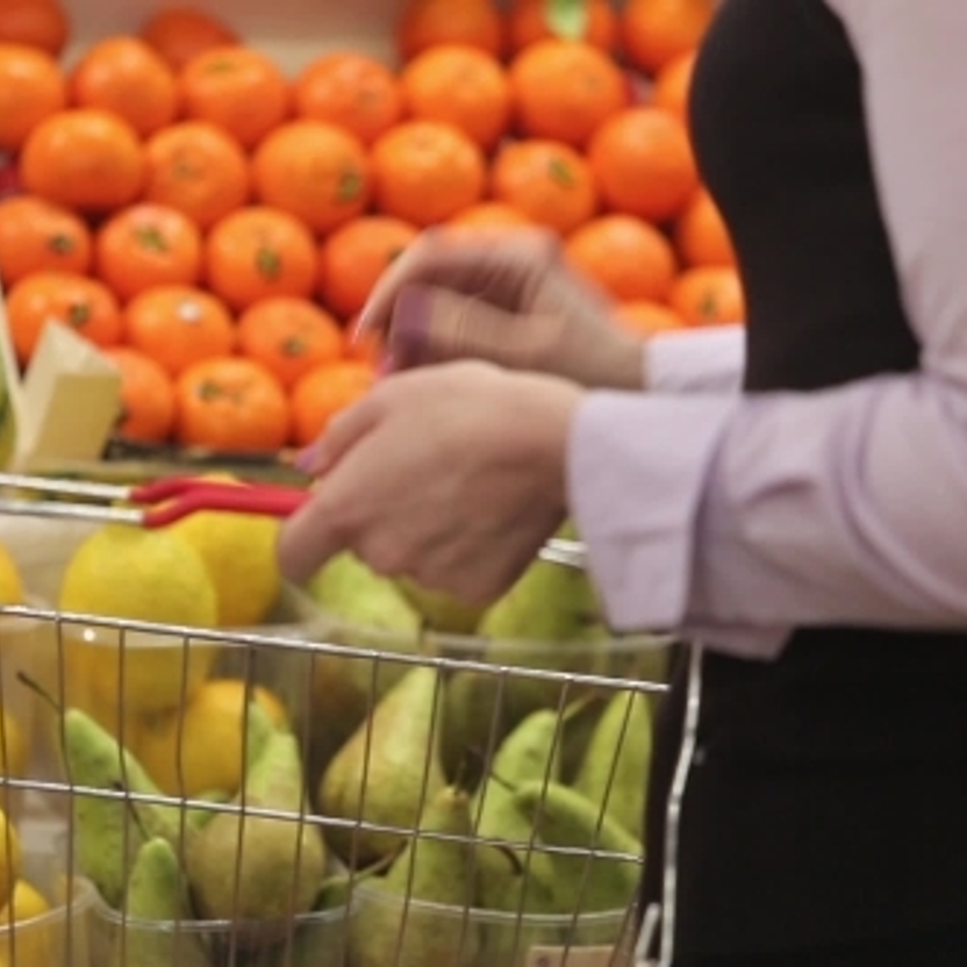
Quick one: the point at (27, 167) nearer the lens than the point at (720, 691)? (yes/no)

No

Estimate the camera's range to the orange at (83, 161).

About 5.1 ft

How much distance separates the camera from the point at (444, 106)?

About 5.4 ft

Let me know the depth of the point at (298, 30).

About 5.6 ft

